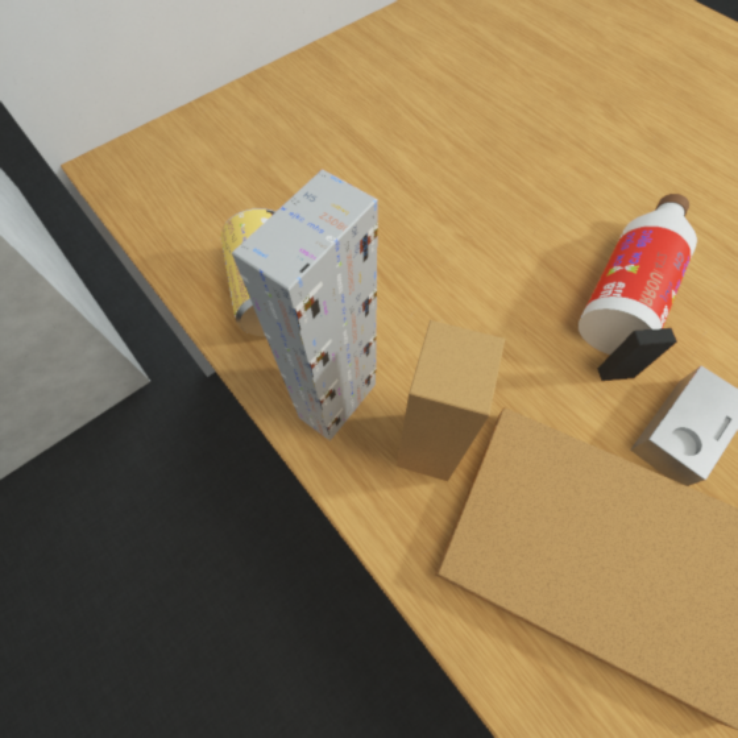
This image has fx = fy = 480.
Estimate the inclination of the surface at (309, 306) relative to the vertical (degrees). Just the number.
0
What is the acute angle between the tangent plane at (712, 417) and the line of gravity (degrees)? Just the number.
90
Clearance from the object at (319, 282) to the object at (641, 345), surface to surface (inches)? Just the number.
9
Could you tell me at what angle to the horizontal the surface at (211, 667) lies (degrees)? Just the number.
0
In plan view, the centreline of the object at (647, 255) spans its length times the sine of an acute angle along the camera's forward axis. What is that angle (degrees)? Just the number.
59
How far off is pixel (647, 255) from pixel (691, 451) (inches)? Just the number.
7
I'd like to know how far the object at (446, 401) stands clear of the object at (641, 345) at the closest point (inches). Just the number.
6
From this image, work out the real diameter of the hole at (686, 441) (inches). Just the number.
1
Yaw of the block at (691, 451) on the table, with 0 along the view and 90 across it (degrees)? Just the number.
44
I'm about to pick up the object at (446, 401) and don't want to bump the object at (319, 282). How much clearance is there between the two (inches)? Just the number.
2
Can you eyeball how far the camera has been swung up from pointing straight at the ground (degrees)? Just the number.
26
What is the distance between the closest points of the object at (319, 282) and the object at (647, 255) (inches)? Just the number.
8
